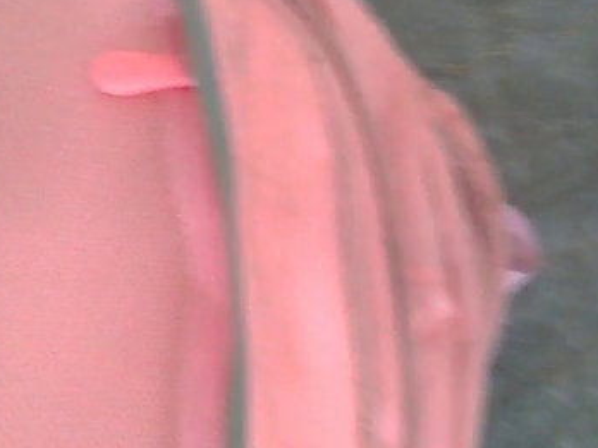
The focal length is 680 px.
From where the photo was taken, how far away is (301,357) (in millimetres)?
202

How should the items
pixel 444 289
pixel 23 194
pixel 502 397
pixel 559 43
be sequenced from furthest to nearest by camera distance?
pixel 559 43
pixel 502 397
pixel 444 289
pixel 23 194

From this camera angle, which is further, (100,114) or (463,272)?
(463,272)

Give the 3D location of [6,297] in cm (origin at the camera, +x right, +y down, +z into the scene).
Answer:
(-7.9, 2.0, 18.7)

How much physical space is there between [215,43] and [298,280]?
0.07 metres

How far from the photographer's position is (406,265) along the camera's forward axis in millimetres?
251

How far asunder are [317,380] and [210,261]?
0.158ft

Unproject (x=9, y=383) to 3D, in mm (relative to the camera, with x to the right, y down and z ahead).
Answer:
(-77, 43, 185)

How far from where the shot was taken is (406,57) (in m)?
0.35

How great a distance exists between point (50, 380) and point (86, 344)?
0.01 meters

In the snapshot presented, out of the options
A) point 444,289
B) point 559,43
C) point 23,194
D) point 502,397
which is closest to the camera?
point 23,194

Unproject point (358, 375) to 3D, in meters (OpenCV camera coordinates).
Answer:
(0.019, 0.048, 0.212)

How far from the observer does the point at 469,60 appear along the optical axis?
0.36 metres

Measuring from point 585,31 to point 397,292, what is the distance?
239 millimetres

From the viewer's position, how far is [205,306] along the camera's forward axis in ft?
0.66

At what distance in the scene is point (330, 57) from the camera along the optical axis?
25.0cm

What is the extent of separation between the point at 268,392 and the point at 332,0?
0.15 metres

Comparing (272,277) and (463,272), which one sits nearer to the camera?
(272,277)

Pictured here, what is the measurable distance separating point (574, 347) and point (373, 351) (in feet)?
0.62

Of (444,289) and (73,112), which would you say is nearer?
(73,112)

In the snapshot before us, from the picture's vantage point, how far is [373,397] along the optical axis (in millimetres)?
219

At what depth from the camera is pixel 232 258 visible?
0.653ft

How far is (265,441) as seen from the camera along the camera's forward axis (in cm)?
19.4
